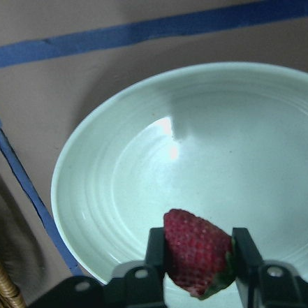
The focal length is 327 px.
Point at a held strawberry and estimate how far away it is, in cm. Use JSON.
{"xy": [193, 260], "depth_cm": 13.4}
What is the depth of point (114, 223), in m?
0.22
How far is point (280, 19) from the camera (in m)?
0.14
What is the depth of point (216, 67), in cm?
13.6
